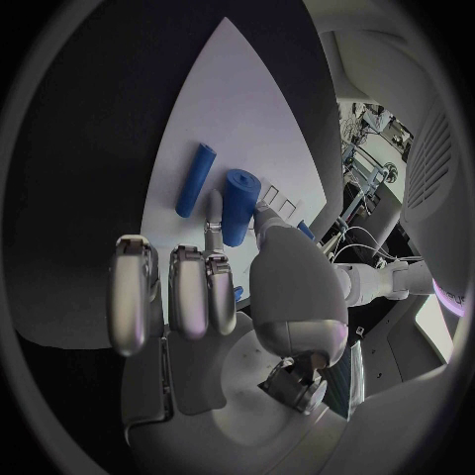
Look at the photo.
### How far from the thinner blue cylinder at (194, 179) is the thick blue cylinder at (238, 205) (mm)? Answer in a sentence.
The thick blue cylinder at (238, 205) and the thinner blue cylinder at (194, 179) sit about 41 mm from each other.

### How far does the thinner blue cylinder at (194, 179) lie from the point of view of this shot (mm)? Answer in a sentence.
The camera's distance to the thinner blue cylinder at (194, 179) comes out to 97 mm.

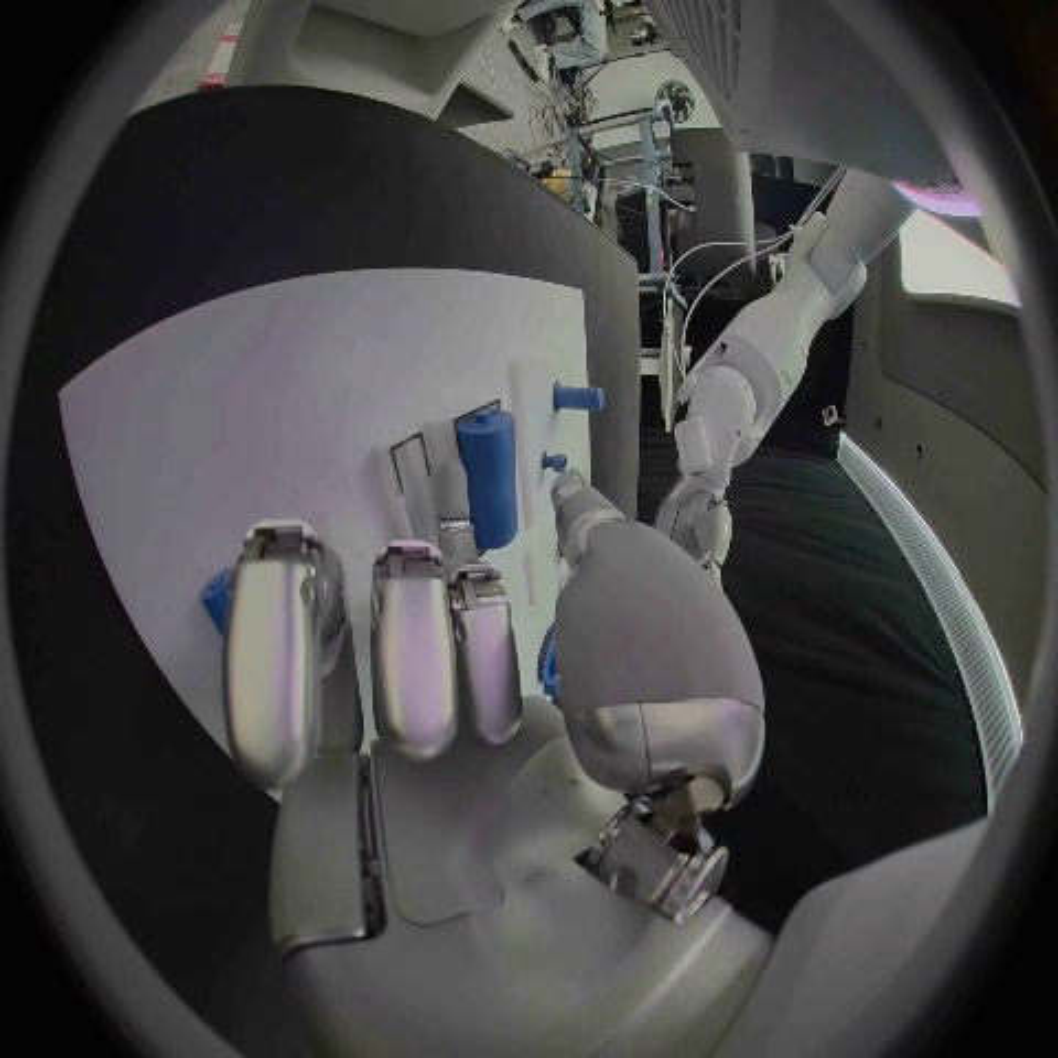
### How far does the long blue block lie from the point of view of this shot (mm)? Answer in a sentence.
The camera's distance to the long blue block comes out to 153 mm.

